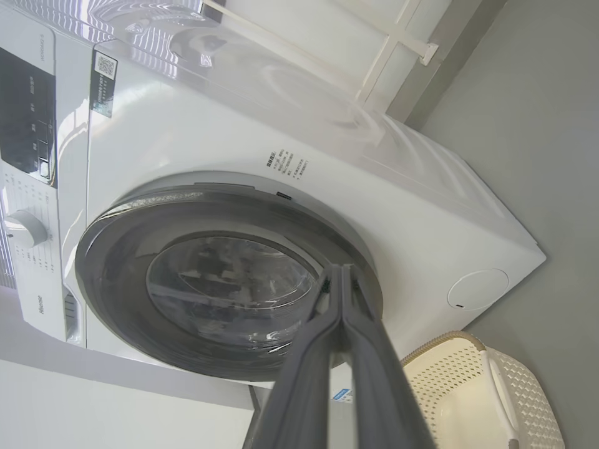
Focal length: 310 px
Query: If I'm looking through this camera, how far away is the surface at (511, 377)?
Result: 37.8 cm
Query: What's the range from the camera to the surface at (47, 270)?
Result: 50.6 cm
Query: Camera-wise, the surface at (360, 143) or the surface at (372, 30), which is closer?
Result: the surface at (360, 143)
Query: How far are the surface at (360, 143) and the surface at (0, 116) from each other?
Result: 44.0 cm
